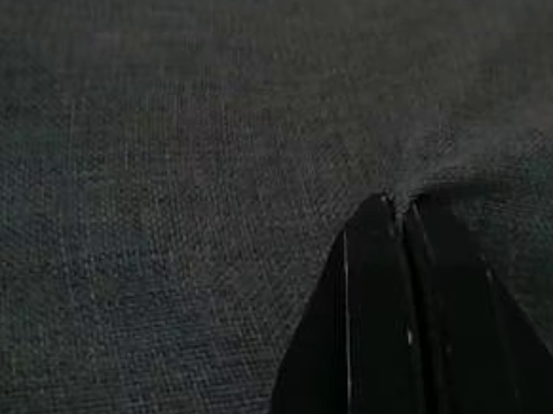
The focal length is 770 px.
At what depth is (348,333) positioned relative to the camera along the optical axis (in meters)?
0.08

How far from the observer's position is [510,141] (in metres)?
0.12

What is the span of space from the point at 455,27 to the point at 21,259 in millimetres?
85

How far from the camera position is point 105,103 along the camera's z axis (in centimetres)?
12.2

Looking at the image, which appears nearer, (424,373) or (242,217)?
(424,373)

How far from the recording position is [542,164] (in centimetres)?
11.2

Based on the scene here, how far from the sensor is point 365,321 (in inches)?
3.15

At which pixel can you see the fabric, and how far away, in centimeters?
[200,240], 10.9 centimeters

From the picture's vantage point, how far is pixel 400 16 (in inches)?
5.55

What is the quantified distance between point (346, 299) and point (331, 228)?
1.07 inches

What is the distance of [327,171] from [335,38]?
3.1 centimetres

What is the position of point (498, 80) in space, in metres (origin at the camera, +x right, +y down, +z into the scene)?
(0.038, -0.022, 0.128)

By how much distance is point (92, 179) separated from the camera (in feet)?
0.37

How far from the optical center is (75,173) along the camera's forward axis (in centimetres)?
11.4

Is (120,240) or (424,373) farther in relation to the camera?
(120,240)

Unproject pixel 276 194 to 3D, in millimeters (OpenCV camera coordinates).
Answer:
(0, -2, 113)

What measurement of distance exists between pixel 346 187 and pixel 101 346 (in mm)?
40
